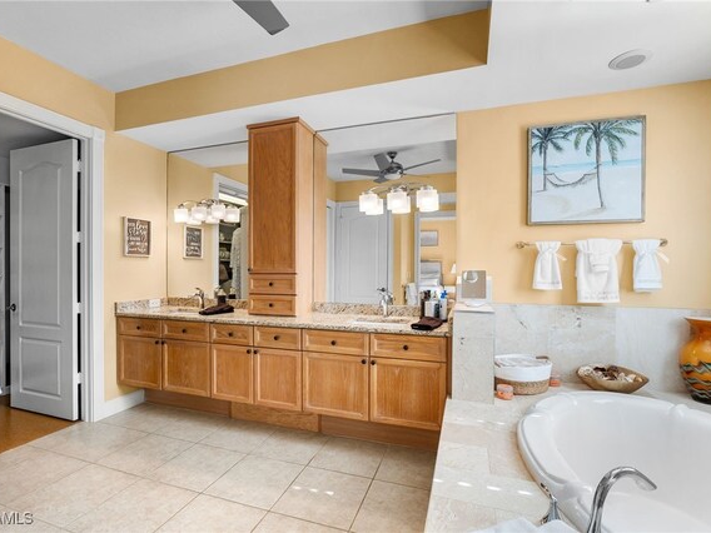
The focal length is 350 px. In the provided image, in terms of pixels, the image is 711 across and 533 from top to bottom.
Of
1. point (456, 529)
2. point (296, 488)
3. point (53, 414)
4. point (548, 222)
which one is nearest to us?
point (456, 529)

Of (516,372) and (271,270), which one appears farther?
(271,270)

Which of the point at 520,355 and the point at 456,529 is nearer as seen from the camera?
the point at 456,529

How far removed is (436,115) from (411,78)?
1.84ft

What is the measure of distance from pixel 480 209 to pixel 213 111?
2.18 meters

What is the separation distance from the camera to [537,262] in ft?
8.04

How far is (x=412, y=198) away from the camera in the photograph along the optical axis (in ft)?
9.35

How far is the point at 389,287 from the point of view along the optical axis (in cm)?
295

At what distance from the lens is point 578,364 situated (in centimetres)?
240

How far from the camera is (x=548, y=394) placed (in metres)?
2.13

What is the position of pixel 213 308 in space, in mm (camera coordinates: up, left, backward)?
(-367, 1246, -3037)

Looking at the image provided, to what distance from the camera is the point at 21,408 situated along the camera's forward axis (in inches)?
123

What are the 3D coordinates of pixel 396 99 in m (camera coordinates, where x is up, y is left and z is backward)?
(1.18, -0.28, -2.48)

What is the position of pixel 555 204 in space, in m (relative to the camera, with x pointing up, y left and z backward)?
(0.43, -1.37, -2.44)

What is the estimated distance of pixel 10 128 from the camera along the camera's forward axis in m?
2.95

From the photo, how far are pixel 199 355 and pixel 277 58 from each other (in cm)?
239

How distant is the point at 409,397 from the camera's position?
7.76 ft

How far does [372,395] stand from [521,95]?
7.50 ft

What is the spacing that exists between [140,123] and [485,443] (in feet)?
11.4

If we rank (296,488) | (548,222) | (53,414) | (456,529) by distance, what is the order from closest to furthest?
(456,529)
(296,488)
(548,222)
(53,414)

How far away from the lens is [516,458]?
1.47 metres

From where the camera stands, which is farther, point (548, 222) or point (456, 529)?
point (548, 222)

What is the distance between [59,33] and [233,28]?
120 centimetres
